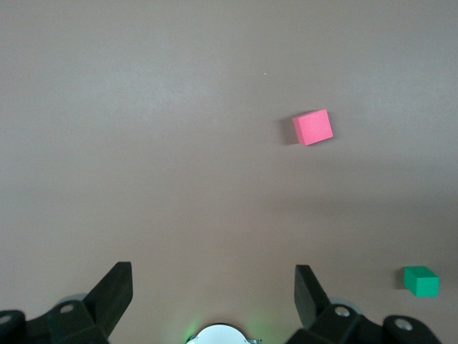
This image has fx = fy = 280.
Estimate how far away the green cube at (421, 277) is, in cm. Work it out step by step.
Physical span ≈ 7.1 cm
Endpoints: (421, 266), (421, 296)
Apparent span = 296 - 266 = 30 px
Depth = focal length × physical span / apparent span = 280 × 7.1 / 30 = 66.3 cm
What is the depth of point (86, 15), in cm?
59.6
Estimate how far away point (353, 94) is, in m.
0.606
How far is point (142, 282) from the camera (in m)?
0.717
